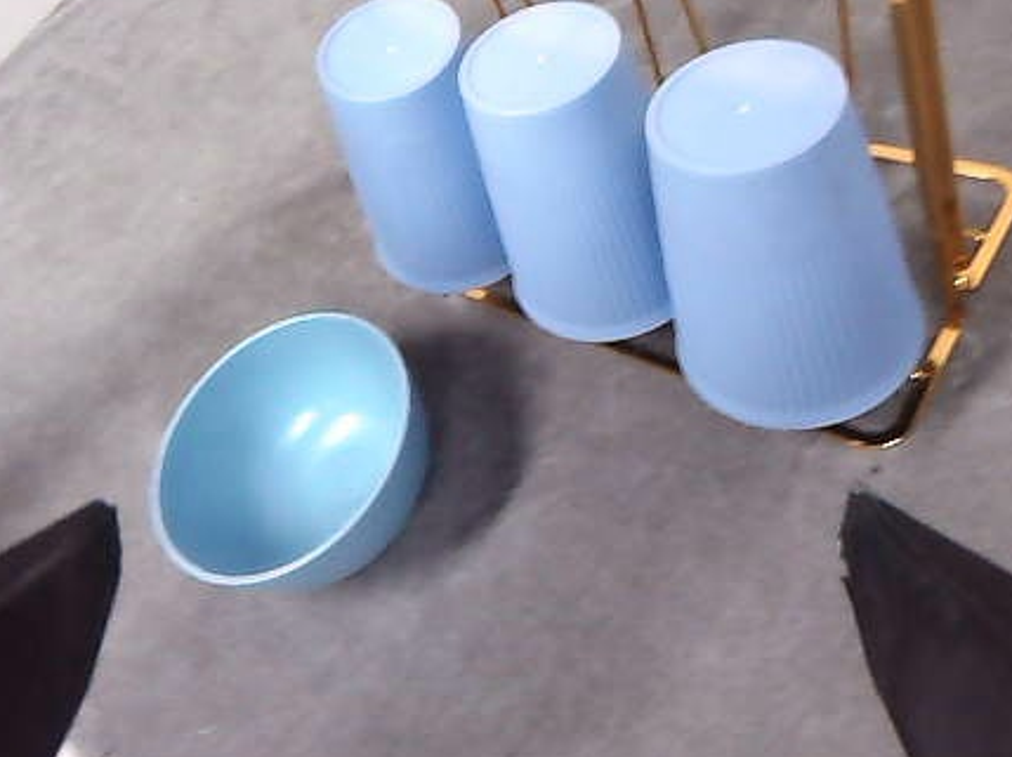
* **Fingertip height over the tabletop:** 257 mm.
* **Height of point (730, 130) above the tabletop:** 143 mm.
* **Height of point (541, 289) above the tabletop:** 67 mm.
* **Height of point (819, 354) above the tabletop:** 76 mm.
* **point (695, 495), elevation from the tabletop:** 0 mm.
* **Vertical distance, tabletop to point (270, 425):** 27 mm.
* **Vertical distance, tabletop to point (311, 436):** 16 mm.
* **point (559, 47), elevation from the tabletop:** 144 mm.
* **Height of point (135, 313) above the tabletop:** 0 mm.
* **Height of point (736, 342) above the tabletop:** 83 mm.
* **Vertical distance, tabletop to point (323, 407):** 21 mm.
